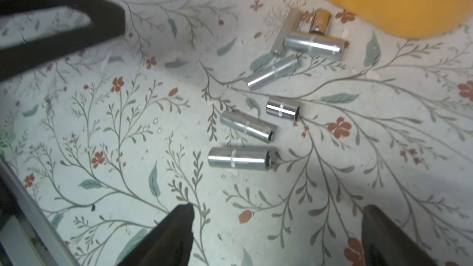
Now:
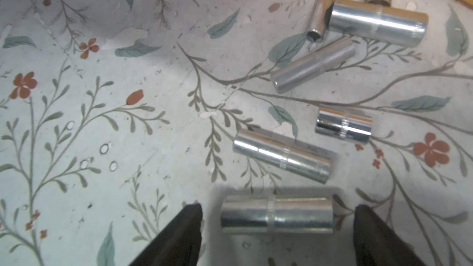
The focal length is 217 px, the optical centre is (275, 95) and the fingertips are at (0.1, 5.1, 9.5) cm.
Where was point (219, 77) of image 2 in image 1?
[220, 80]
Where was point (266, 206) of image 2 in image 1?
[231, 152]
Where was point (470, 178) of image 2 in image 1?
[360, 146]
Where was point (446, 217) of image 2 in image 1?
[340, 168]
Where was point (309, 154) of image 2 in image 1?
[260, 125]
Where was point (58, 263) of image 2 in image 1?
[130, 179]
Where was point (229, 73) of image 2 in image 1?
[226, 78]
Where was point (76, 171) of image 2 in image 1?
[141, 132]
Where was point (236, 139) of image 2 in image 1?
[221, 115]
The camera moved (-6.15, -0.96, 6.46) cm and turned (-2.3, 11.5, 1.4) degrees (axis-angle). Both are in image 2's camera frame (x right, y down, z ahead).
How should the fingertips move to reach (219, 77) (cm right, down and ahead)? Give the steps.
In image 1: (220, 80)
Lens distortion: small
Corrected for the turn = (220, 80) rotated by (2.3, -11.5, -1.4) degrees = (170, 72)
Shift in x = 170 - 219 = -49 px
Pixels from centre = 170 - 275 = -105 px
Depth = (focal length × move right - pixels from centre × move ahead) / shift = (217 × (-6.15) - (-105) × 6.46) / (-49) = (-1334.55 - (-678.3)) / (-49) = -656.25 / (-49) = 13.4 cm
Right of the camera = (x - centre x) × depth / focal length = (219 - 275) × 13.4 / 217 = -3.5 cm
Down from the camera = (y - centre y) × depth / focal length = (77 - 95) × 13.4 / 217 = -1.1 cm
From the fingertips = (right, down, depth) - fingertips = (-3.5, -1.1, 13.4) - (0.1, 5.1, 9.5) = (-3.6, -6.2, 3.9) cm
Would closing now pinch that exact spot? no
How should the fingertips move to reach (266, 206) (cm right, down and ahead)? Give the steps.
In image 1: (231, 152)
Lens distortion: small
Corrected for the turn = (231, 152) rotated by (2.3, -11.5, -1.4) degrees = (185, 148)
Shift in x = 185 - 266 = -81 px
Pixels from centre = 185 - 275 = -90 px
Depth = (focal length × move right - pixels from centre × move ahead) / shift = (217 × (-6.15) - (-90) × 6.46) / (-81) = (-1334.55 - (-581.4)) / (-81) = -753.15 / (-81) = 9.3 cm
Right of the camera ≈ -0.4 cm
Down from the camera ≈ 4.4 cm
From the fingertips = (right, down, depth) - fingertips = (-0.4, 4.4, 9.3) - (0.1, 5.1, 9.5) = (-0.5, -0.7, -0.2) cm
Would closing now pinch that exact spot? yes
